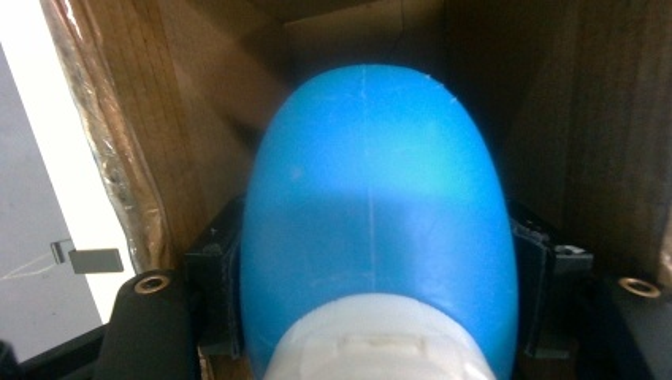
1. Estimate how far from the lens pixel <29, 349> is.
Roughly 118.1 cm.
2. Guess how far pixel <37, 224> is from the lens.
Roughly 104.3 cm.
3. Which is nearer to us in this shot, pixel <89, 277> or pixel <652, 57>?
Pixel <652, 57>.
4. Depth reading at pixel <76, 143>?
Roughly 25.5 cm.
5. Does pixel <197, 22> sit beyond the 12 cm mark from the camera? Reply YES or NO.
NO.
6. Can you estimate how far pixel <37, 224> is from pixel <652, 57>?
Roughly 138.7 cm.
